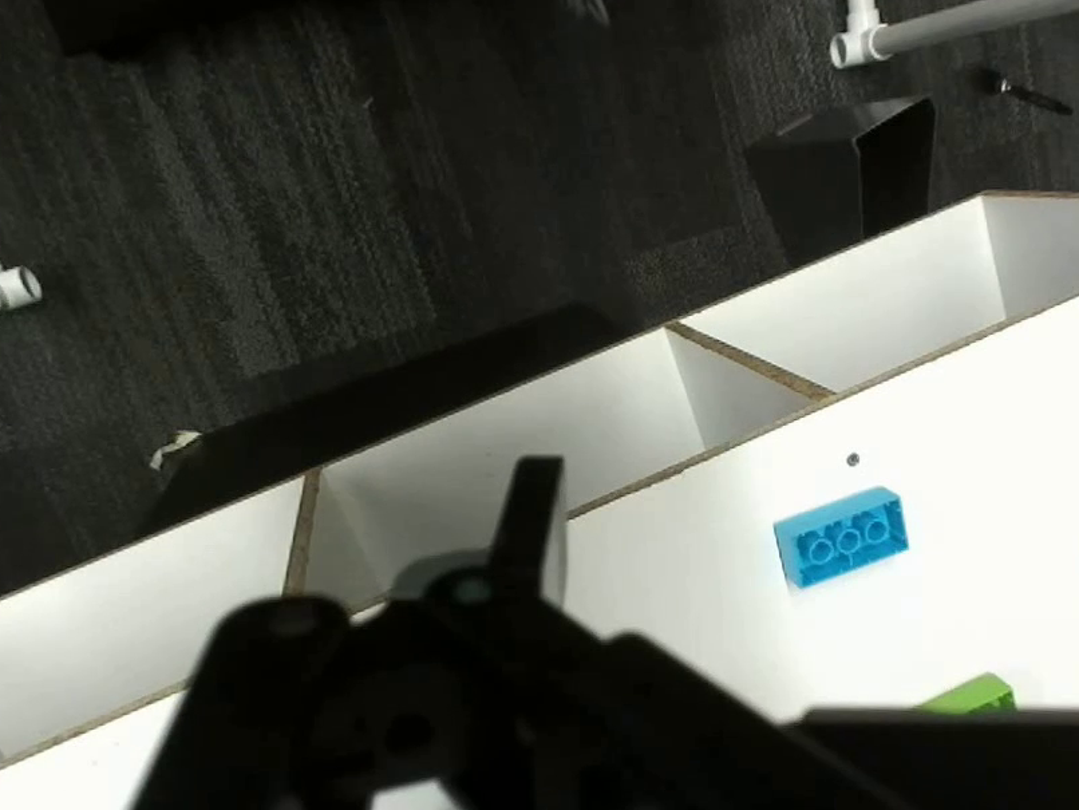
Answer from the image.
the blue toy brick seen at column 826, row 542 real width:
3.7 centimeters
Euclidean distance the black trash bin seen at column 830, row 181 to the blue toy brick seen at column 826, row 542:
68.3 centimeters
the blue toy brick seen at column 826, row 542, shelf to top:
1.9 centimeters
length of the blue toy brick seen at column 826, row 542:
7.1 centimeters
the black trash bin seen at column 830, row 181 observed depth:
108.9 centimeters
